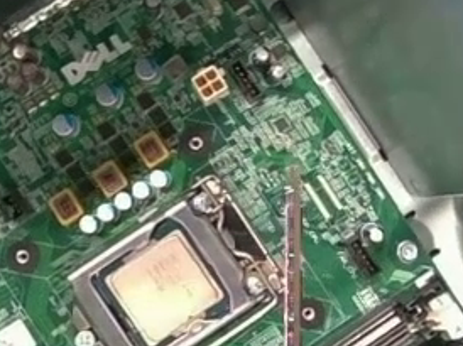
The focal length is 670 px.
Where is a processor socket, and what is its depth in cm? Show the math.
Pixel: (171, 286)
Opposite edges: (98, 339), (251, 231)
Span in pixels = √((251 − 98)² + (339 − 231)²) = 187 px
Physical span ≈ 6.7 cm
Depth = focal length × physical span ÷ span in pixels = 670 × 6.7 ÷ 187 = 24.0 cm
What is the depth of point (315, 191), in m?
0.251
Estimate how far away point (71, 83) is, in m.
0.247
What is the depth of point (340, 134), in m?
0.252
